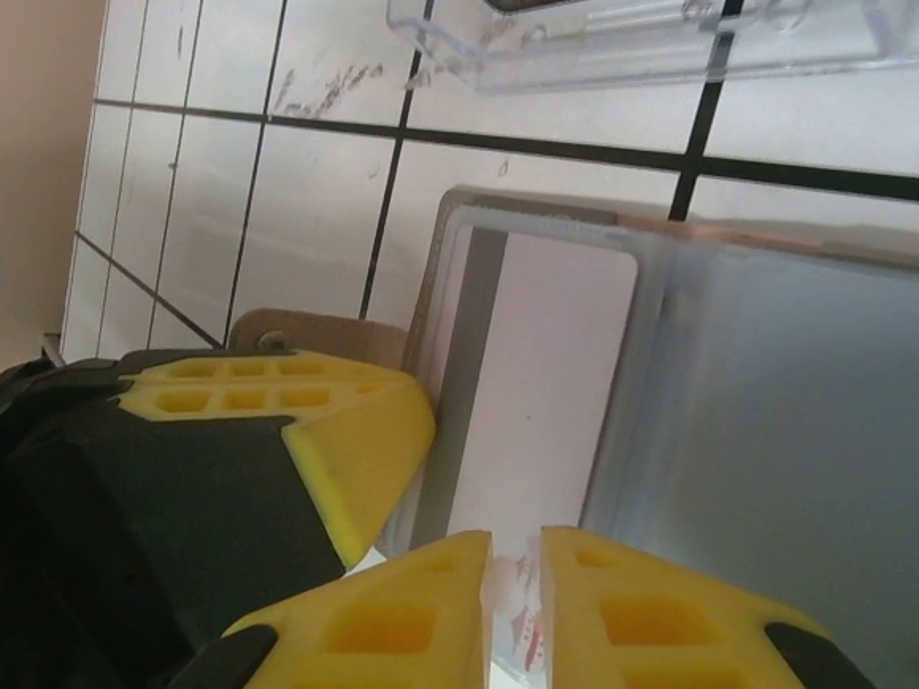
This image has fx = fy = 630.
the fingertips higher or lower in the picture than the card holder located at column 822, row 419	lower
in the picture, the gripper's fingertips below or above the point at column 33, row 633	above
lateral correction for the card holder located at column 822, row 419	right
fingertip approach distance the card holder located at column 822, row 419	0.011 metres
